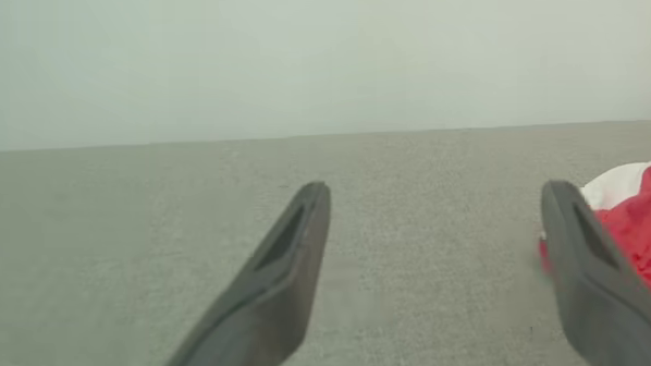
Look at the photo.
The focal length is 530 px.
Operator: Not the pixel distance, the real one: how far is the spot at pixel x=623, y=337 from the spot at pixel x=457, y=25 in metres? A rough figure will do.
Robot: 0.57 m.
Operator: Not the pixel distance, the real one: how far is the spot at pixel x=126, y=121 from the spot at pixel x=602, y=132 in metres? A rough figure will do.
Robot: 0.50 m.
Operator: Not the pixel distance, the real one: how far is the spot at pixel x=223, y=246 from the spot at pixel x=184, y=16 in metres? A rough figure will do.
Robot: 0.35 m.
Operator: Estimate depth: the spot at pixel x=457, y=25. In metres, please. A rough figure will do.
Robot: 0.59 m.
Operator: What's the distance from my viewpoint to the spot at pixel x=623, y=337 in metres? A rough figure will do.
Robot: 0.07 m.
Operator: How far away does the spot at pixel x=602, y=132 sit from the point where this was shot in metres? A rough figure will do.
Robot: 0.45 m.
